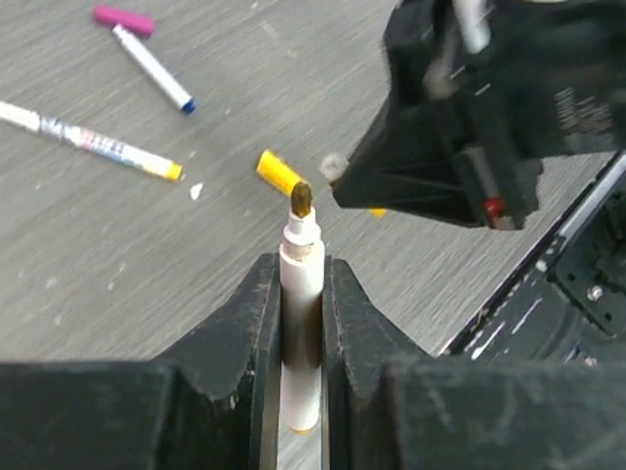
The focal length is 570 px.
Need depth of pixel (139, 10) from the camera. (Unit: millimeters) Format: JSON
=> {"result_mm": 414}
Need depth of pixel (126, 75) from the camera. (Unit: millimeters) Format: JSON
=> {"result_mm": 393}
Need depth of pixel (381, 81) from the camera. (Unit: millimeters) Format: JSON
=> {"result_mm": 462}
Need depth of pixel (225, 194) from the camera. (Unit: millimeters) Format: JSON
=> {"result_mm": 386}
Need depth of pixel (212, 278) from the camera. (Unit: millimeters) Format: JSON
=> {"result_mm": 365}
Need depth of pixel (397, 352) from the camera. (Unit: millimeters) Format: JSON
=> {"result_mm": 88}
